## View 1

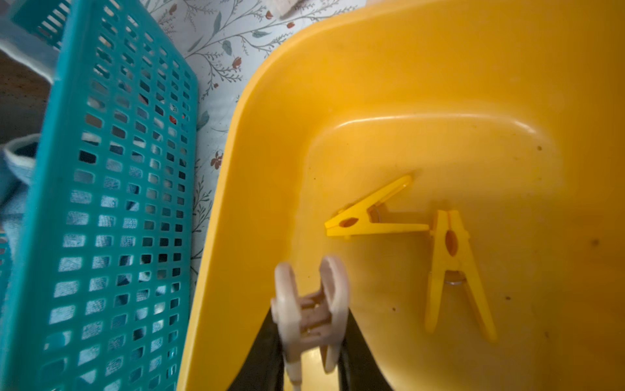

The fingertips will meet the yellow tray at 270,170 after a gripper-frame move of 0.02m to the left, 0.04m up and 0.06m forward.
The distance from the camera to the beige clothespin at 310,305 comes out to 0.08m.
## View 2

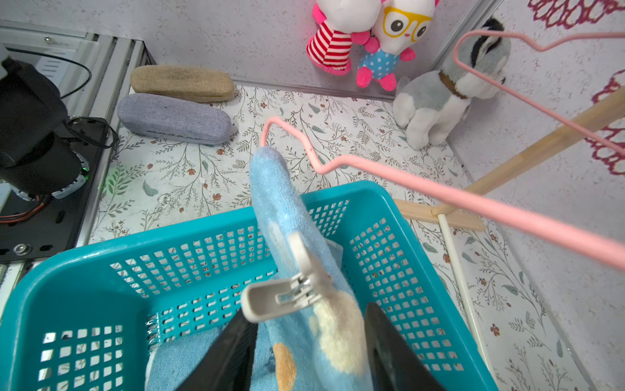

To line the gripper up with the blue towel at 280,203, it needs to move 0.02m to the left.
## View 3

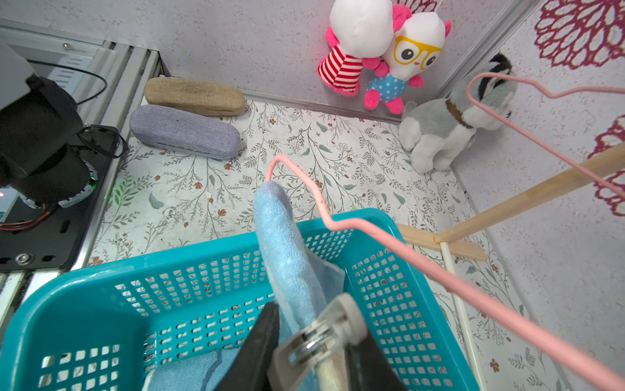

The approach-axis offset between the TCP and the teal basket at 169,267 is 0.08m.
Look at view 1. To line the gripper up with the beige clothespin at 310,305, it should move 0.00m to the left and 0.02m up.
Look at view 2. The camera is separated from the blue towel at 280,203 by 0.14m.
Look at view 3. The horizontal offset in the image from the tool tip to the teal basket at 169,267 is 0.13m to the left.
